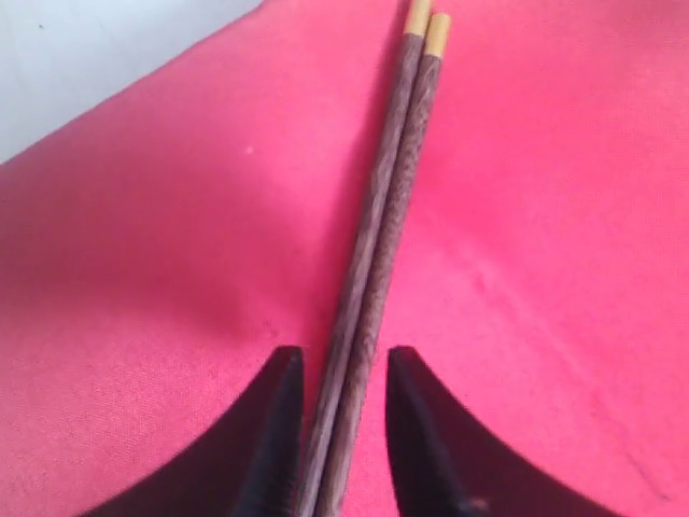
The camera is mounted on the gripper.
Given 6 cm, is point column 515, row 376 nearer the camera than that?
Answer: no
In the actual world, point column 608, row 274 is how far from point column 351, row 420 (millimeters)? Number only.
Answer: 85
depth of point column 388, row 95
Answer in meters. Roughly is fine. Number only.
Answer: 0.16
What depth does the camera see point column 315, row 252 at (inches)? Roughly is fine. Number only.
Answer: 6
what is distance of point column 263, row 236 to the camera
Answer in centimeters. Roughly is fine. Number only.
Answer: 15
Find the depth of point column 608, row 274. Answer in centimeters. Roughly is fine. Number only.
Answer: 15
